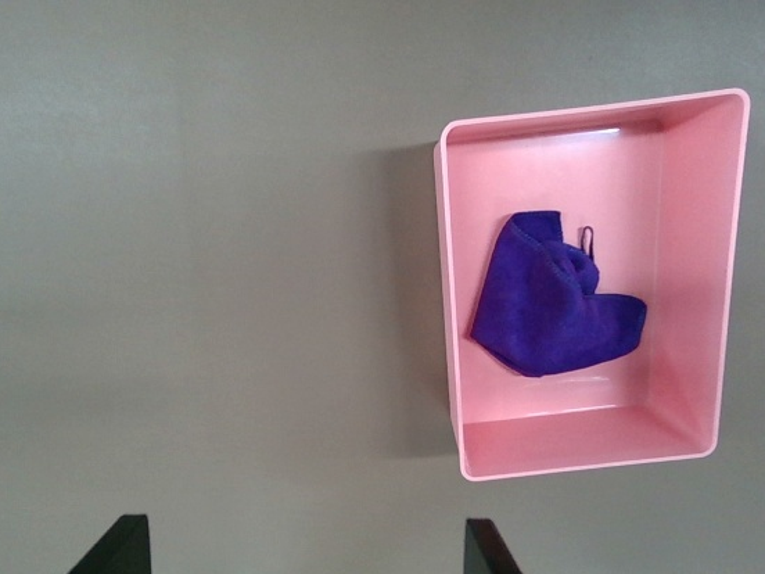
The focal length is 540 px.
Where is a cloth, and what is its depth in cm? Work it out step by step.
Pixel: (553, 298)
Opposite edges: (492, 251), (599, 363)
Size in the image = √((599 − 492)² + (363 − 251)²) = 155 px
Physical size ≈ 16.4 cm
Depth = focal length × physical size / size in the image = 540 × 16.4 / 155 = 57.1 cm
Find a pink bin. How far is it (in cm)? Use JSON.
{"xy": [456, 418], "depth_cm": 49.6}
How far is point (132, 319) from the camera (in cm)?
56.2
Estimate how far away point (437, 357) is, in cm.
57.7
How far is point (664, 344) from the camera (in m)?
0.556
